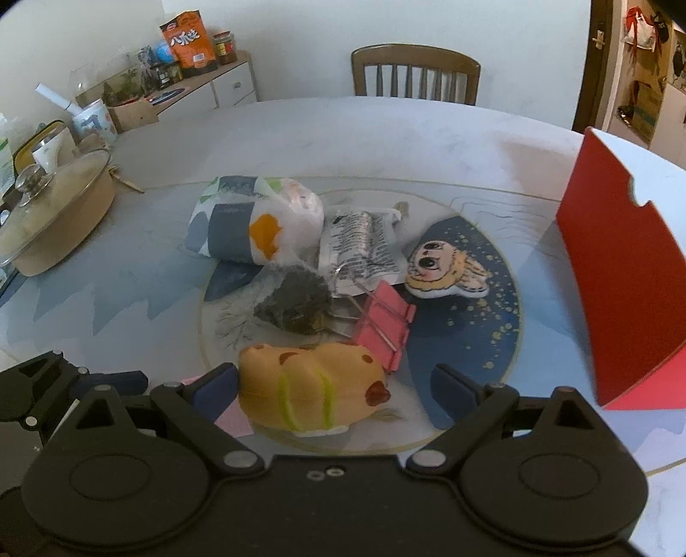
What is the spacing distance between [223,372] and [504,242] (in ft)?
0.83

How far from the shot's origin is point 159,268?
0.27m

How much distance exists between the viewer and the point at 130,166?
456mm

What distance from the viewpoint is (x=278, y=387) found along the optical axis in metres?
0.12

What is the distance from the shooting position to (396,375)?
19.1cm

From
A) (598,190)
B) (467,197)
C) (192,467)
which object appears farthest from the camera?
(467,197)

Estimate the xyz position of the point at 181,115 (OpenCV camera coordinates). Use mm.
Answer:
(-430, -488, 706)

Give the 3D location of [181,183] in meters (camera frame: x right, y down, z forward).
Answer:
(-0.209, -0.146, 0.374)

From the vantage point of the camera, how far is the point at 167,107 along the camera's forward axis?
64.4 cm

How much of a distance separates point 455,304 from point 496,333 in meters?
0.04

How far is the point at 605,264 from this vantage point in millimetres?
174

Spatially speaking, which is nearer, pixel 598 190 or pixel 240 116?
pixel 598 190

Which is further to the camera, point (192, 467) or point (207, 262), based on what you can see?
point (207, 262)

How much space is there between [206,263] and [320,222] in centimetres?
10.9

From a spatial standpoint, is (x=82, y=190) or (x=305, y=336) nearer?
(x=305, y=336)

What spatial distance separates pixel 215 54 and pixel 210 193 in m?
1.08

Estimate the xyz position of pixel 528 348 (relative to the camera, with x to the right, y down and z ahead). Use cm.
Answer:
(13.2, 3.9, 19.0)

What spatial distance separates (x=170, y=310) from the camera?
0.24m

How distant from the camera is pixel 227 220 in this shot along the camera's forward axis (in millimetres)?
243

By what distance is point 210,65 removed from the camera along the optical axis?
0.85m

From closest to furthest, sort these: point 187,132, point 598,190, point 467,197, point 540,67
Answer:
point 598,190
point 467,197
point 187,132
point 540,67

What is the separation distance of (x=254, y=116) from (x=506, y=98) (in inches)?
38.90

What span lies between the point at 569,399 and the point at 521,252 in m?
0.21
